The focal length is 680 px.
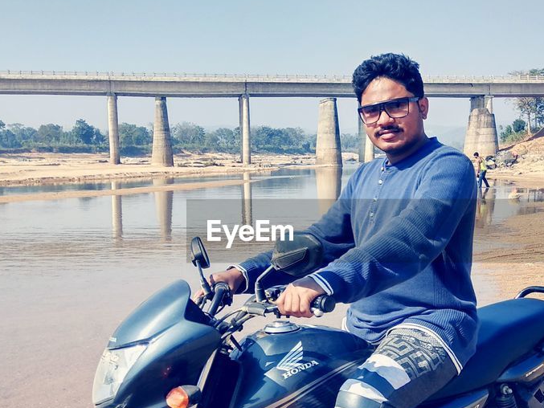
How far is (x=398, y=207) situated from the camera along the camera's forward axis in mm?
2658

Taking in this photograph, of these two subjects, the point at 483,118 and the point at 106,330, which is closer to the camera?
the point at 106,330

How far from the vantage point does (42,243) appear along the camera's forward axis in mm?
13561

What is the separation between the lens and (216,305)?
2375mm

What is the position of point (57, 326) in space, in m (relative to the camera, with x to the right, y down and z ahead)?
(-2.14, 1.24, 7.02)

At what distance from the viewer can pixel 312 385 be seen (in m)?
2.29

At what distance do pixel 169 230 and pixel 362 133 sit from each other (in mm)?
58031

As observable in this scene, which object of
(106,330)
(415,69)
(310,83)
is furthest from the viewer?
(310,83)

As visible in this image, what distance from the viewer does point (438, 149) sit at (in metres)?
2.69

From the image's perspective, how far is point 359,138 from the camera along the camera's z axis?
76169 millimetres

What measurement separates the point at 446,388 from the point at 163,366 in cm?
111

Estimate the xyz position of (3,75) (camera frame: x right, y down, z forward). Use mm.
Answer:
(-22183, -10695, 59569)

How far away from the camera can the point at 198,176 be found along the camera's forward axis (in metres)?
49.7

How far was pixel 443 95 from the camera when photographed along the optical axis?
65.3 meters

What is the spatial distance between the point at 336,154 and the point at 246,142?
991 centimetres

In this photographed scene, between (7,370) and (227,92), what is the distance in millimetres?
58694

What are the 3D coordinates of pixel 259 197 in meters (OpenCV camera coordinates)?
(-0.44, -0.25, 25.43)

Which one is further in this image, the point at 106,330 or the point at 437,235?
the point at 106,330

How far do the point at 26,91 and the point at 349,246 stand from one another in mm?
62372

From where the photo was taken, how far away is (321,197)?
80.8ft

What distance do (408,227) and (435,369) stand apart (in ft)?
1.68

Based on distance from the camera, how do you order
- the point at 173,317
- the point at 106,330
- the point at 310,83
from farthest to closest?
the point at 310,83
the point at 106,330
the point at 173,317

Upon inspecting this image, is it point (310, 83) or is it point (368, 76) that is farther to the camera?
point (310, 83)
